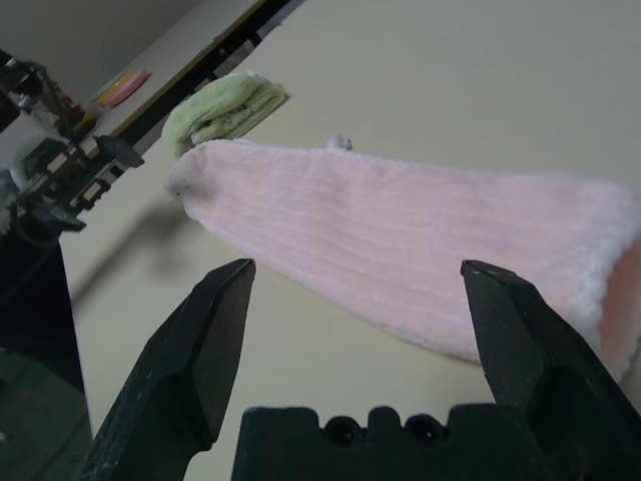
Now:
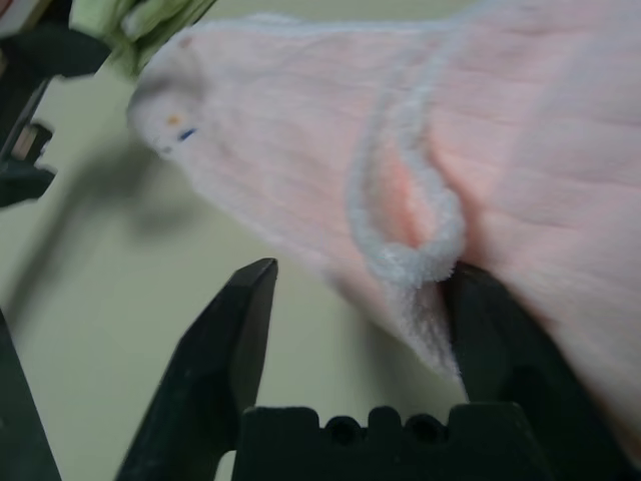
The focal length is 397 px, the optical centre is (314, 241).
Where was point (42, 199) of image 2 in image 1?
[113, 229]
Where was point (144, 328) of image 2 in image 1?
[151, 304]
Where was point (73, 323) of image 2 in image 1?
[111, 301]
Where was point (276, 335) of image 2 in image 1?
hidden
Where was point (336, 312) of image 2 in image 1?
hidden
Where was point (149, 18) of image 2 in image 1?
[208, 134]
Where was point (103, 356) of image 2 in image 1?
[123, 318]
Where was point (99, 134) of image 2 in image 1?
[160, 195]
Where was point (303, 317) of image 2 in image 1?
hidden
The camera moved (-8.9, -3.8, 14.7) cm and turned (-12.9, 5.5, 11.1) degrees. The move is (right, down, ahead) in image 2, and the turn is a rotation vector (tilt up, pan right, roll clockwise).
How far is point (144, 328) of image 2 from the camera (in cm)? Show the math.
Same point in image 1: (151, 304)
Lens distortion: small
Without the rotation = (151, 304) rotated by (12.9, -5.5, -11.1) degrees = (115, 250)
Shift in y = 250 - 328 = -78 px
Pixels from centre = 250 - 241 = 9 px
Depth = (focal length * move down - pixels from centre * move ahead) / shift = (397 * (-3.8) - 9 * 14.7) / (-78) = (-1508.6 - 132.3) / (-78) = -1640.9 / (-78) = 21.0 cm
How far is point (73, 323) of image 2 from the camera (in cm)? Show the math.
Same point in image 1: (111, 301)
Lens distortion: small
Without the rotation = (111, 301) rotated by (12.9, -5.5, -11.1) degrees = (73, 255)
Shift in y = 255 - 323 = -68 px
Pixels from centre = 255 - 241 = 14 px
Depth = (focal length * move down - pixels from centre * move ahead) / shift = (397 * (-3.8) - 14 * 14.7) / (-68) = (-1508.6 - 205.8) / (-68) = -1714.4 / (-68) = 25.2 cm
